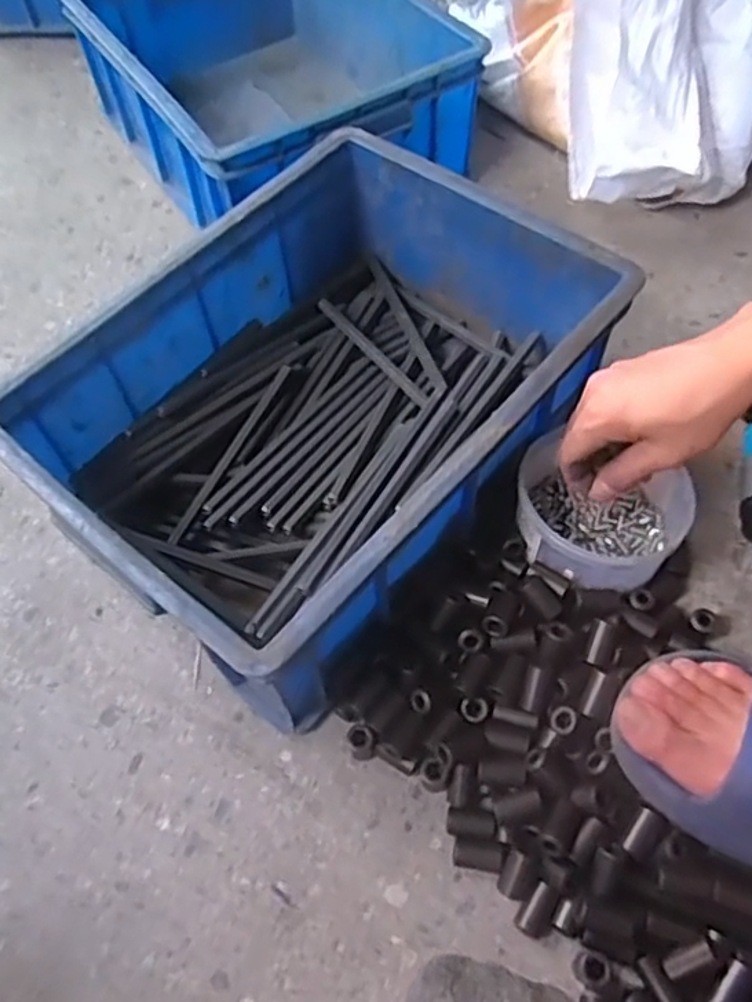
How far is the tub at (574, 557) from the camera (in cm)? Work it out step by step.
Endpoints: (516, 509), (696, 509)
Physical span ≈ 13.2 cm
Apparent span = 696 − 516 = 180 px
Focal length ≈ 770 px
Distance = focal length × physical span ÷ apparent span = 770 × 13.2 ÷ 180 = 56.5 cm
